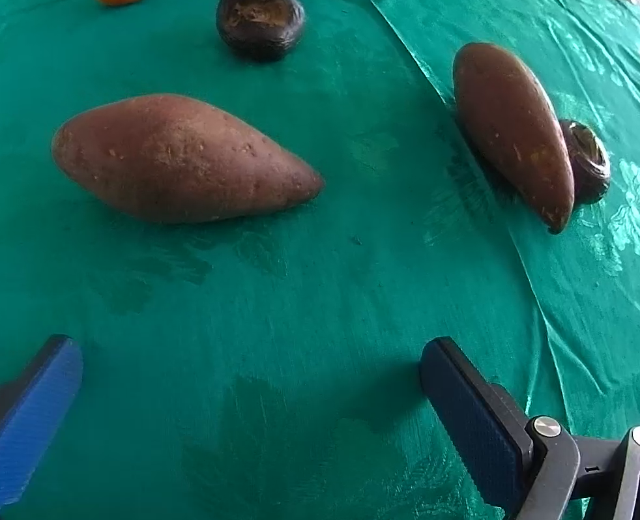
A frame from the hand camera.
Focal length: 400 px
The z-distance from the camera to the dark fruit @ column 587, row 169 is 14.5 cm.
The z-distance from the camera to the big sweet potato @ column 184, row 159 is 10.1 cm.
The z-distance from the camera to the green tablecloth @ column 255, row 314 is 11.9 cm.
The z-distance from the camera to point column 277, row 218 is 13.5 cm.
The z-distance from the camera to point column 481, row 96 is 14.4 cm.
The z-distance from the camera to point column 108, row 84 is 15.3 cm.
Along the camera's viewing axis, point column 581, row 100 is 20.7 cm out.
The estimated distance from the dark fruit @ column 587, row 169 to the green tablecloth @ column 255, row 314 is 15.0 cm.
